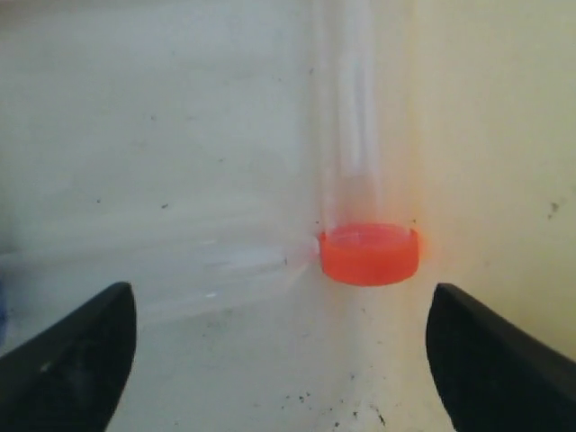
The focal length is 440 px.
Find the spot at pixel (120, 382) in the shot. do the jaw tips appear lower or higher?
higher
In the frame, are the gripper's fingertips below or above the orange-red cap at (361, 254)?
below
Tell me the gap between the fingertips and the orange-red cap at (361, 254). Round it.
4cm
